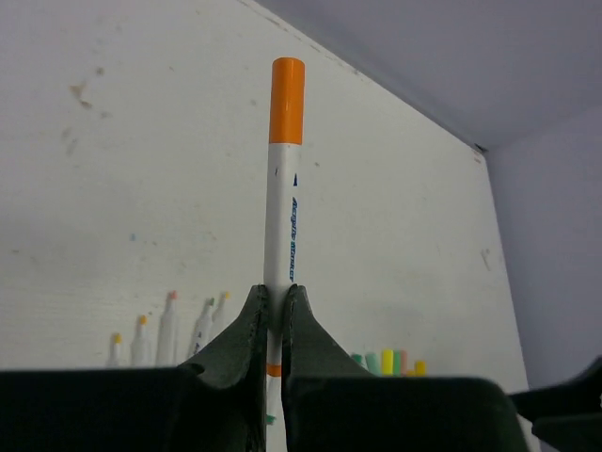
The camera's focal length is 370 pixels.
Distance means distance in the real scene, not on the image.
How far do you reckon pixel (578, 116) is from pixel (120, 40)? Roughly is fine.
About 850 mm
how far between pixel (234, 130) and pixel (513, 208)
Roughly is fine.
About 698 mm
Which lies at a shorter distance from the camera: pixel (120, 40) or pixel (578, 116)?
Pixel (120, 40)
Estimate the camera's range to pixel (435, 136). Roughly is fine.
About 716 mm
From where this photo was taken, how far away is pixel (146, 286)? Roughly is fine.
About 299 mm
Estimate depth: pixel (513, 208). Roughly is fine.
About 828 mm
I need to know if pixel (234, 130) is closer than 200 mm to the camera. Answer yes or no.
No
what depth is pixel (471, 366) at
Roughly is fine.
About 582 mm
